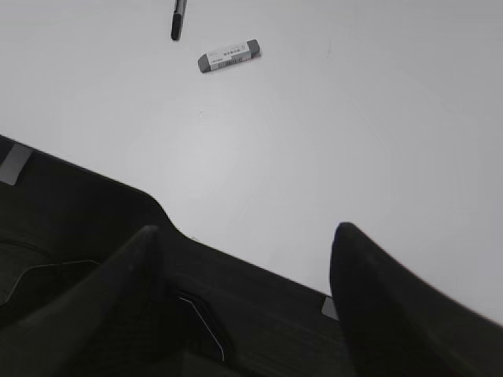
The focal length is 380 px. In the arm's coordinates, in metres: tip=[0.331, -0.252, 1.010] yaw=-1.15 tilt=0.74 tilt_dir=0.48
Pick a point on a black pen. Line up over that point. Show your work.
Black pen: pixel (175, 31)
Spot straight below the gripper: (262, 291)
Gap right in the picture ≈ -0.083 m
Gap up in the picture ≈ 0.254 m
Picture right, in the arm's axes = (cos(yaw), sin(yaw)) = (cos(-1.15), sin(-1.15)) = (0.408, -0.913)
Picture up, in the arm's axes = (-sin(yaw), cos(yaw)) = (0.913, 0.408)
Move = gap right × picture right + gap up × picture up = -0.083 × (0.408, -0.913) + 0.254 × (0.913, 0.408) = (0.198, 0.179) m
Goal = tip + move = (0.331, -0.252) + (0.198, 0.179) = (0.529, -0.073) m
Distance to move = √(0.198² + 0.179²) = 0.267 m
Lined up before the move (within 0.02 m)? 0.267 ≥ 0.02, so no
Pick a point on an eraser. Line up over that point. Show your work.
Eraser: pixel (234, 54)
Spot straight below the gripper: (262, 291)
Gap right in the picture ≈ -0.021 m
Gap up in the picture ≈ 0.222 m
Picture right, in the arm's axes = (cos(yaw), sin(yaw)) = (cos(-1.15), sin(-1.15)) = (0.408, -0.913)
Picture up, in the arm's axes = (-sin(yaw), cos(yaw)) = (0.913, 0.408)
Move = gap right × picture right + gap up × picture up = -0.021 × (0.408, -0.913) + 0.222 × (0.913, 0.408) = (0.194, 0.110) m
Goal = tip + move = (0.331, -0.252) + (0.194, 0.110) = (0.525, -0.142) m
Distance to move = √(0.194² + 0.110²) = 0.223 m
Lined up before the move (within 0.02 m)? 0.223 ≥ 0.02, so no
